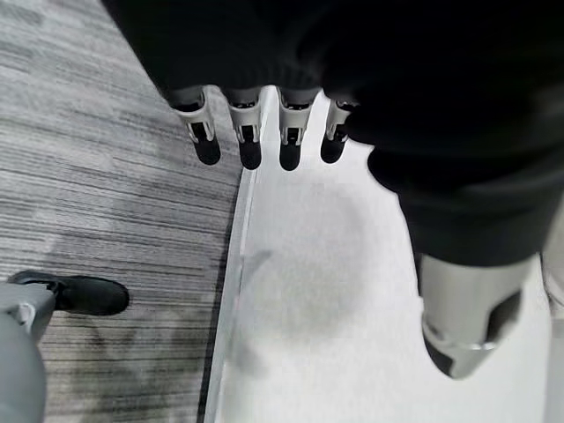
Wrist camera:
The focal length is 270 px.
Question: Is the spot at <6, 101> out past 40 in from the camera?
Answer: No

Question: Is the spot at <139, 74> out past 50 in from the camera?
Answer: No

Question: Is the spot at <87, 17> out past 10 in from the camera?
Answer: Yes

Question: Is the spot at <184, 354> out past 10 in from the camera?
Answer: Yes

